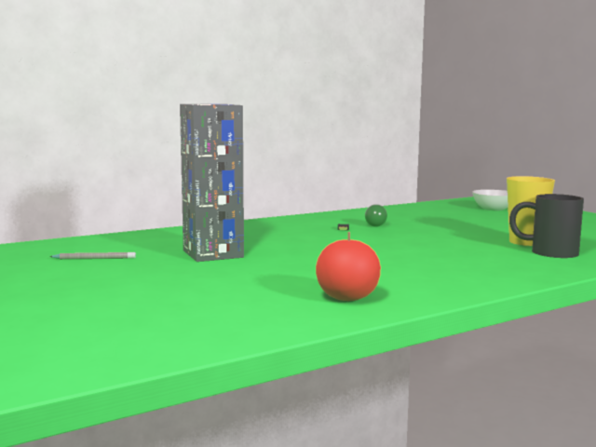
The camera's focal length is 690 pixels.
Between the mug located at column 553, row 224 and the ball located at column 375, row 215, the lens is nearest to the mug.
The distance from the camera to the box located at column 212, row 181 comes out to 94.5 cm.
The point at column 88, row 50 has a depth from the camera of 134.7 cm.
Looking through the camera, the point at column 277, row 420 is about 173.2 cm away.
